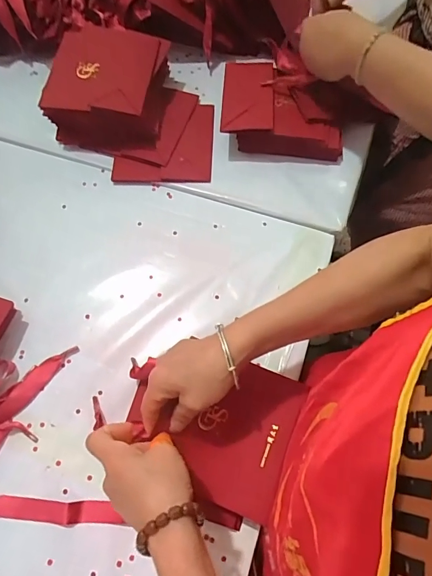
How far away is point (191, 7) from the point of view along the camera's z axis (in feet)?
1.926

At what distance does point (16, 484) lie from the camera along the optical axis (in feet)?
1.392

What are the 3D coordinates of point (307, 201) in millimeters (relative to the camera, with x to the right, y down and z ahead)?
(125, -118, 547)

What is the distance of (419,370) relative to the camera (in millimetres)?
184

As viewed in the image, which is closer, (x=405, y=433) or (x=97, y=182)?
(x=405, y=433)

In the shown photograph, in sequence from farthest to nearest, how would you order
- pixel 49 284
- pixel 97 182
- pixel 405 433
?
pixel 97 182
pixel 49 284
pixel 405 433

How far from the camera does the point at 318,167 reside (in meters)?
0.566

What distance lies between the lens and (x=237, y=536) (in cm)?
40.0

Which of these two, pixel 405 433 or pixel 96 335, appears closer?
pixel 405 433

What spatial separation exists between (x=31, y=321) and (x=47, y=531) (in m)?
0.231

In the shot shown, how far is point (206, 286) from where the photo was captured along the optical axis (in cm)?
50.6

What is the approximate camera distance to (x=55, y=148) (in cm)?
58.7

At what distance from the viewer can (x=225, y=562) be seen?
39.3 cm

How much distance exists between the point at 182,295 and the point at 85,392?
0.525 feet

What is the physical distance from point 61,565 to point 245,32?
2.300 ft

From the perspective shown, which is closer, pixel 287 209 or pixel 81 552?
pixel 81 552

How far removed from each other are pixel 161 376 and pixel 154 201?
0.950 ft

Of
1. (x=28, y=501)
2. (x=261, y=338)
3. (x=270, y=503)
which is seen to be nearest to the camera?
(x=261, y=338)

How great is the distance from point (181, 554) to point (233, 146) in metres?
0.470

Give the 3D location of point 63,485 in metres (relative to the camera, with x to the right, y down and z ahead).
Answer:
(-0.161, 0.208, 0.423)

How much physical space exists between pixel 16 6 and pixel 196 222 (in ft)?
1.365

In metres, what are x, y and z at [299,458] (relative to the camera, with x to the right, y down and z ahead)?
(0.075, 0.153, 0.357)

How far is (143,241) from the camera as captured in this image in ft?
1.754
